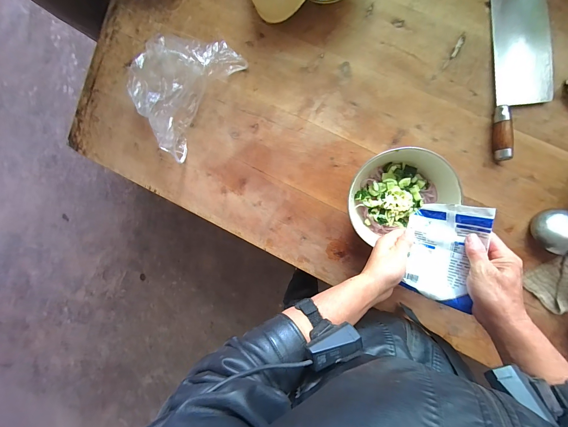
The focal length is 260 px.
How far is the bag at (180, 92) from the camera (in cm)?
59.2
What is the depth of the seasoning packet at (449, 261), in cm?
42.7
